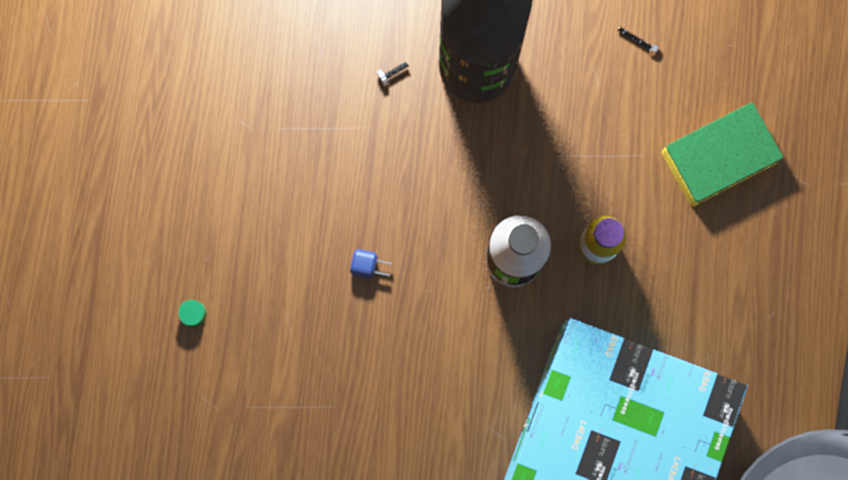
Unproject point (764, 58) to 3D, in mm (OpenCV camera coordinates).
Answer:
(386, -206, 1525)

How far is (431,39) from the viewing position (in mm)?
1528

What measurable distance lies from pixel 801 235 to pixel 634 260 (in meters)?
0.188

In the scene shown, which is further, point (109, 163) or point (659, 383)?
point (109, 163)

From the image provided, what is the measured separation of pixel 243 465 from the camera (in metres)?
1.458

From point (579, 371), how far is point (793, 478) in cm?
28.0

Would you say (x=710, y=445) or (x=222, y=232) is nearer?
(x=710, y=445)

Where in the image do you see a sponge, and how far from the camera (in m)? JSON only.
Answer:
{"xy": [722, 154], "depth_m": 1.475}

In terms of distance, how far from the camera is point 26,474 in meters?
1.457

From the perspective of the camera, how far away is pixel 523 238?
134.0cm

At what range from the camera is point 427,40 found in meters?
1.528

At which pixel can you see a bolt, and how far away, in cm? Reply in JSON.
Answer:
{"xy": [391, 73], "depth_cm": 150.9}

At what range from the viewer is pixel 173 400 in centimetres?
146.8

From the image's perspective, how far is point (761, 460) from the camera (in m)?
1.417

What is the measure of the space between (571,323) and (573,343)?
21 mm

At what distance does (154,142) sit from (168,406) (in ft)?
0.967

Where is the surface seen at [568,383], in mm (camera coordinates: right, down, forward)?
(147, 146, 1373)

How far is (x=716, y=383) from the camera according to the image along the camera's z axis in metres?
1.373
